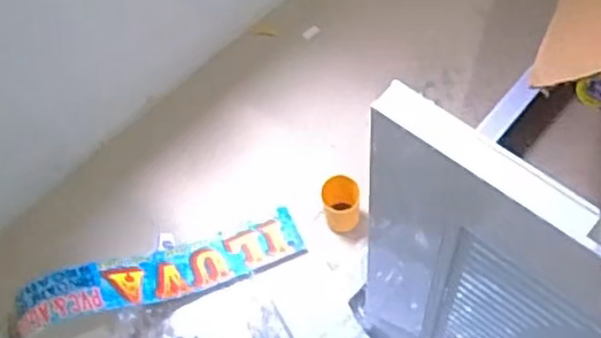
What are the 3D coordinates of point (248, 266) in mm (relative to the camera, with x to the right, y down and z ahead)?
(-83, 157, 1193)

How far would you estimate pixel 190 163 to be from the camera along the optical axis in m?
1.313

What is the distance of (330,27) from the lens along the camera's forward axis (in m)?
1.448

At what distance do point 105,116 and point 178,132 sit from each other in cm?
13.3

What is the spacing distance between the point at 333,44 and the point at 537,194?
2.933 ft

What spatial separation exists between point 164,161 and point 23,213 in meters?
0.249

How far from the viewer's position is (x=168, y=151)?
1.353 metres

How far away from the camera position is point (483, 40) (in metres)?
1.437

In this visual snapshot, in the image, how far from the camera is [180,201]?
1.266 metres

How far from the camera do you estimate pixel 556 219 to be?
582 mm

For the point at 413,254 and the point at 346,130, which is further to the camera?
the point at 346,130

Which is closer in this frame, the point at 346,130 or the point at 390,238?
the point at 390,238

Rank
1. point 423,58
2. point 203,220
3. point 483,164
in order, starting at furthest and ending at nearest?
1. point 423,58
2. point 203,220
3. point 483,164

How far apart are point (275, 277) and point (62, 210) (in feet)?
1.311

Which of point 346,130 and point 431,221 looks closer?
point 431,221

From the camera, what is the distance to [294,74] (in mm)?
1408

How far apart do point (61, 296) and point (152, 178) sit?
0.942 ft

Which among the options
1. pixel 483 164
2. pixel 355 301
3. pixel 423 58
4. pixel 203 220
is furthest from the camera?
pixel 423 58

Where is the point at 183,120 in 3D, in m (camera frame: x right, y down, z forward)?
(-0.213, -0.088, 1.367)

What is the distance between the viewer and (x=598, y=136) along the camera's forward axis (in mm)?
1271

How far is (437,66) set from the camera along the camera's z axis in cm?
141.6

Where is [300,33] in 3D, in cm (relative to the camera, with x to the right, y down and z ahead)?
(0.1, -26.0, 144.1)

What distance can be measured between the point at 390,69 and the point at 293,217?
1.165 feet
